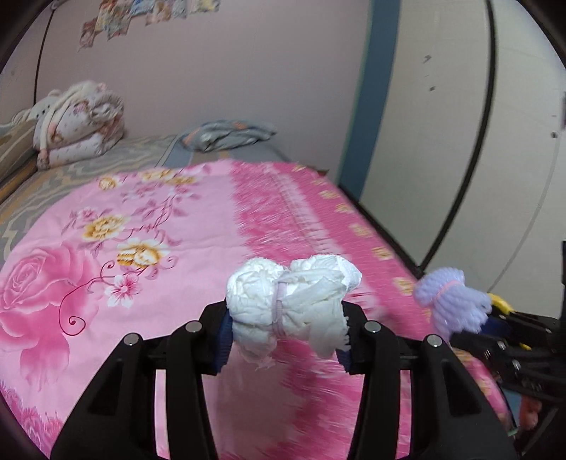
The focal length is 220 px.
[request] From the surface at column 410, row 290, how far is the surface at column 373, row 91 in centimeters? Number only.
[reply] 152.3
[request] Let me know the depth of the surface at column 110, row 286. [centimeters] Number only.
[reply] 23.8
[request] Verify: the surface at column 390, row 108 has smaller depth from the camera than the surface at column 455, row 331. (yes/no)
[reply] No.
